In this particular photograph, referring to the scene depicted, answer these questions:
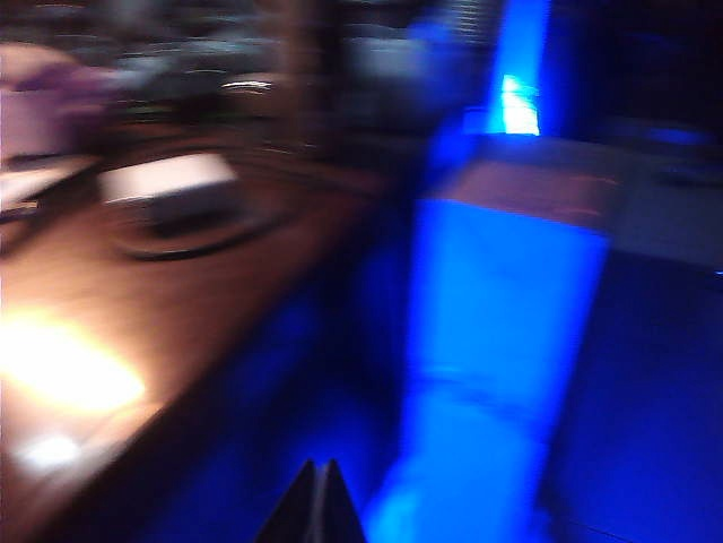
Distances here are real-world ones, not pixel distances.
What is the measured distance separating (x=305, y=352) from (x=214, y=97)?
1.358 feet

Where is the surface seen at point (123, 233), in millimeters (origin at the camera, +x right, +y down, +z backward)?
(-197, -29, -415)

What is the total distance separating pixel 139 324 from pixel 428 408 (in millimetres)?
276

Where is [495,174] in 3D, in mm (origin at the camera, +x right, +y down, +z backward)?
(102, -76, -412)

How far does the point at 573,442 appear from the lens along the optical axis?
42.51 inches

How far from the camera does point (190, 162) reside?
467 millimetres

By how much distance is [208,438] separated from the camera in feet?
0.94

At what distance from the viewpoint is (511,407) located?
1.429 feet

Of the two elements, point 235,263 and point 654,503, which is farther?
point 654,503

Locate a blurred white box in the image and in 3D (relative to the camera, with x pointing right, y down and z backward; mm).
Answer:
(171, 187), at (-161, -68, -421)

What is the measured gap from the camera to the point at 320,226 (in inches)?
16.26

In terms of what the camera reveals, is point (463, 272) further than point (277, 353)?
Yes

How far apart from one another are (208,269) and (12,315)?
123mm

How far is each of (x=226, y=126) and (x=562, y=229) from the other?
453mm

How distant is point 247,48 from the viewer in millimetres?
900

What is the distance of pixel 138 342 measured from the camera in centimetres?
30.3

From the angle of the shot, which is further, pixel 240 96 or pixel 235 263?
pixel 240 96

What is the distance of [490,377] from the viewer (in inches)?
16.95
